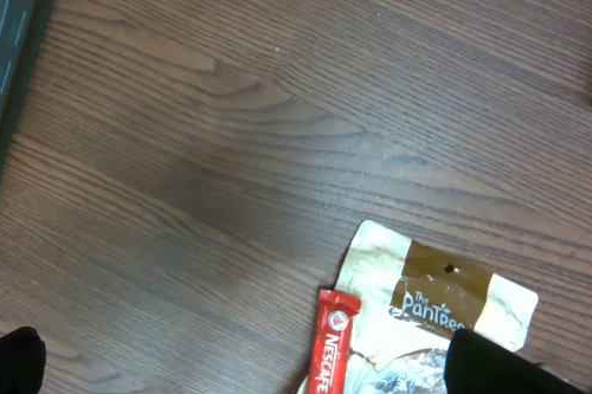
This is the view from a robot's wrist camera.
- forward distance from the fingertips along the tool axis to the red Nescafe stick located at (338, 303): 6.9 in.
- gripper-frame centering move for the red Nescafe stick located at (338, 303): 3.1 in to the right, 5.1 in down.
